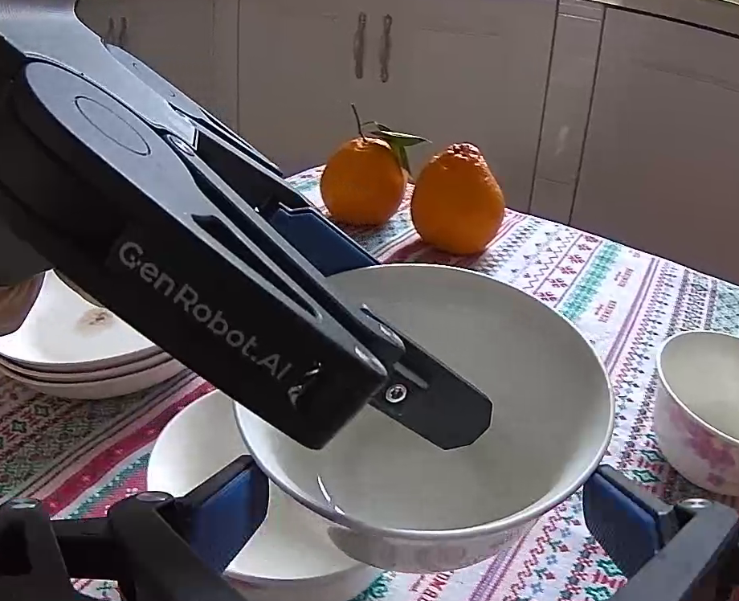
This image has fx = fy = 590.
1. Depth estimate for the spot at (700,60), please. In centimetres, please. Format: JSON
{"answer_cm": 87.2}
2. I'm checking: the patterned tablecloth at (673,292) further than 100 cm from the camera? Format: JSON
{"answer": false}
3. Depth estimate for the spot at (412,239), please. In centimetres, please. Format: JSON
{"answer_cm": 54.2}
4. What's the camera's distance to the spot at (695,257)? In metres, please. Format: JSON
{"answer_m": 1.028}
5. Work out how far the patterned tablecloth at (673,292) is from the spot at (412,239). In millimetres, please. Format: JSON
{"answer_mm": 241}
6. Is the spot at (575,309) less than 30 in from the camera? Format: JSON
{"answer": true}
